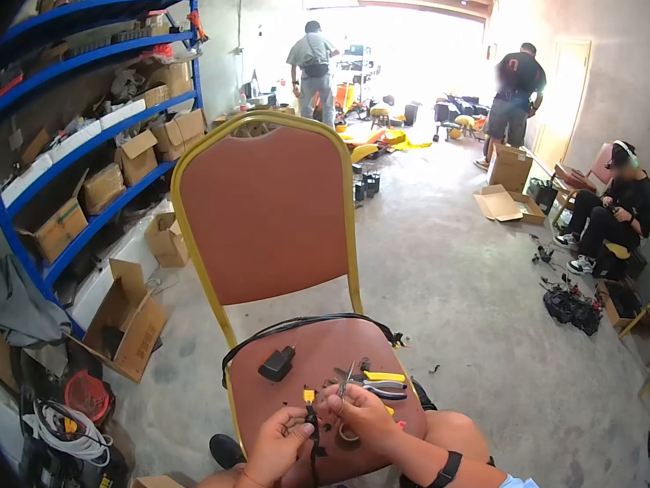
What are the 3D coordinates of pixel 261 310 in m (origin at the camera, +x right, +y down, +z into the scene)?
(-0.308, 0.317, 1.252)

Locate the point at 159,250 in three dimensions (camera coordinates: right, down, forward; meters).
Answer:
(-1.001, 0.037, 1.408)

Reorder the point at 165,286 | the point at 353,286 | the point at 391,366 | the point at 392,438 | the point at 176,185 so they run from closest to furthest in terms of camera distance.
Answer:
the point at 392,438
the point at 176,185
the point at 391,366
the point at 353,286
the point at 165,286

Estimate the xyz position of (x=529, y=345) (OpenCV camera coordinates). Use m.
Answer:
(0.950, 0.493, 0.944)

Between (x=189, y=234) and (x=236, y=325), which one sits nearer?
(x=189, y=234)

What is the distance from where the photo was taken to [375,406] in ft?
1.143

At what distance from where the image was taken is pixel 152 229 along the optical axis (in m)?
1.379

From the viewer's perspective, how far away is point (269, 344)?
23.59 inches

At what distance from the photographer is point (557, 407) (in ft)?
2.228

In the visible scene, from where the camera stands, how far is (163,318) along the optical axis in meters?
1.160

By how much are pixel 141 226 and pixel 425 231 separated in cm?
177.3

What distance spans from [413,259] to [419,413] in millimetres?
1057

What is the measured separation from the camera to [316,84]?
2.462 meters

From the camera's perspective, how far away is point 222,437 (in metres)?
0.755

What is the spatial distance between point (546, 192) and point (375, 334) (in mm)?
2089

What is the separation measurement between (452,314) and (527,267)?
69.5 centimetres

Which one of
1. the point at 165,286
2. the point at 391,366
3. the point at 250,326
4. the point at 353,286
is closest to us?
the point at 391,366

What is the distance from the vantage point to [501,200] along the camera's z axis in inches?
72.91

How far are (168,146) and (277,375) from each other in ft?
4.645

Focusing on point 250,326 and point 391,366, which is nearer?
point 391,366

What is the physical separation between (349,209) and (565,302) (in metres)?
1.368

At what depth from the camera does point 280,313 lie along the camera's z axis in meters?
1.250

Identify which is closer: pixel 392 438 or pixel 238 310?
pixel 392 438
